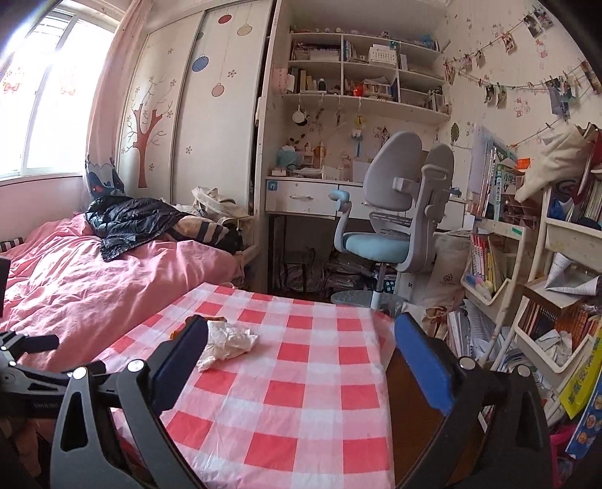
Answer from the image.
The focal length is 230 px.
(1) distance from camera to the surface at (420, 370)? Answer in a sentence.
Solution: The camera is 3.1 inches from the surface at (420, 370).
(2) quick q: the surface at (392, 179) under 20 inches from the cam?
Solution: No
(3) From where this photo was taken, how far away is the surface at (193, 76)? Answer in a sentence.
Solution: The depth is 44.4 inches.
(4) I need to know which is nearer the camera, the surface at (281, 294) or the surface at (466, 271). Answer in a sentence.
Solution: The surface at (466, 271) is closer.
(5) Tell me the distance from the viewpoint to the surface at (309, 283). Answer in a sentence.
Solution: The camera is 63.5 inches from the surface at (309, 283).
